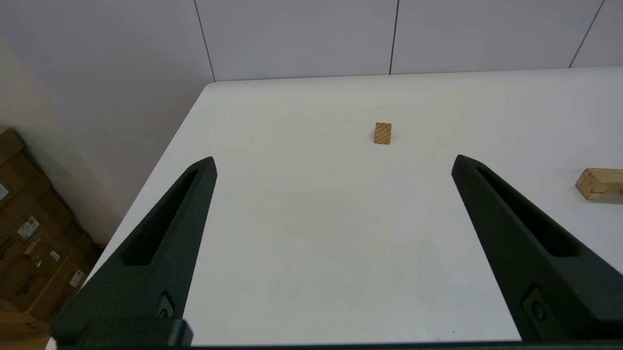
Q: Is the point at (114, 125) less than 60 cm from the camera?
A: no
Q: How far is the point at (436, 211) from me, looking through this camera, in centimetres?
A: 39.0
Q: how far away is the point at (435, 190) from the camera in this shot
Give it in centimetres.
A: 42.0
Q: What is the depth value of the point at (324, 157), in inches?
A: 19.0
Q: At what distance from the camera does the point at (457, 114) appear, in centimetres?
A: 56.8
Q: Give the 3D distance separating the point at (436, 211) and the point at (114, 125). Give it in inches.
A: 32.2
